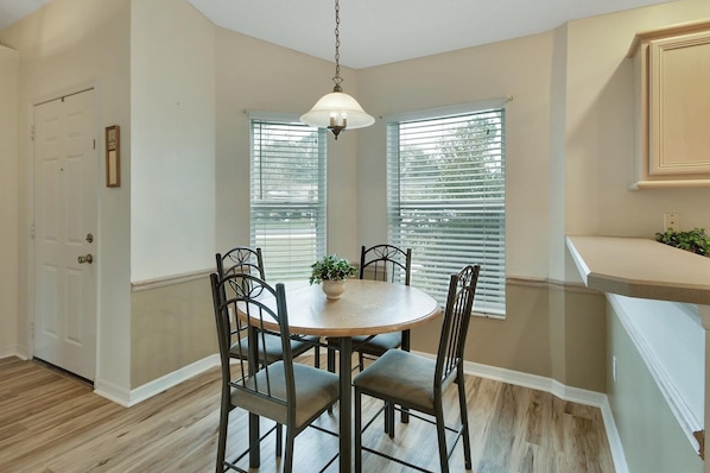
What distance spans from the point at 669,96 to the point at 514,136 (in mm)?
937

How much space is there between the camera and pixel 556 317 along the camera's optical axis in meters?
2.66

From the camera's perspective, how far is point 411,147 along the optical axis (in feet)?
10.5

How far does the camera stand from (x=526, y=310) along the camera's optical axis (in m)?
2.78

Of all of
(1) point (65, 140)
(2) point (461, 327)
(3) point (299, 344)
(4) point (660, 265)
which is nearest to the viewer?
(4) point (660, 265)

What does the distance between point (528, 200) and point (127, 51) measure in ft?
9.61

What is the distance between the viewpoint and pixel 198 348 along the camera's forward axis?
115 inches

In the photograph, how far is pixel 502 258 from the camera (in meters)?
2.86

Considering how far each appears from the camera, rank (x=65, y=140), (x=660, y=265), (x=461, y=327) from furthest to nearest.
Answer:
1. (x=65, y=140)
2. (x=461, y=327)
3. (x=660, y=265)

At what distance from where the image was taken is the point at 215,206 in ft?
9.79

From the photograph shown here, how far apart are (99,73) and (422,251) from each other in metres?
2.72

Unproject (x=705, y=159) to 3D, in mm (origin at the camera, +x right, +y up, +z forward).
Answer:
(1810, 396, 1887)

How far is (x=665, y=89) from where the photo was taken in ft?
6.43

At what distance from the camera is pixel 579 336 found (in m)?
2.54

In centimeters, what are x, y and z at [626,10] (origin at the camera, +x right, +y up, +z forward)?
(174, 145, 234)

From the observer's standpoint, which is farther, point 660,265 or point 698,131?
point 698,131

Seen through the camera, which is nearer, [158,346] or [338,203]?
[158,346]

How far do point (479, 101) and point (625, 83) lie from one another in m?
0.92

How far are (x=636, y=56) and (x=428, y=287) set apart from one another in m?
2.08

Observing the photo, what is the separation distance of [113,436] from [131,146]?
1739 mm

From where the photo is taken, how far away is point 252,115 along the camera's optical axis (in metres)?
3.08

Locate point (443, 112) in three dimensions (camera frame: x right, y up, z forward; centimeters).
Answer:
(72, 101, 299)

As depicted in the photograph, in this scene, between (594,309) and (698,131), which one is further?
(594,309)
